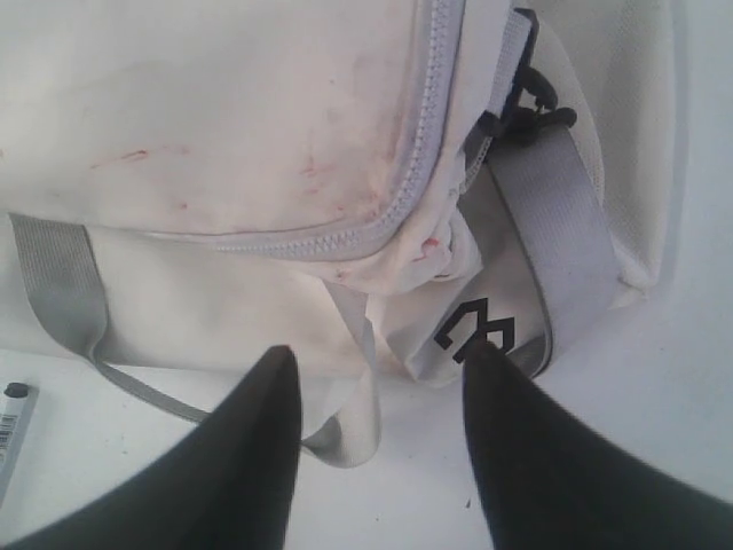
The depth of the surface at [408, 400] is 0.32 metres.
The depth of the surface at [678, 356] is 0.29 metres.
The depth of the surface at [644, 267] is 0.30 metres.
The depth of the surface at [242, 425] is 0.09 metres.
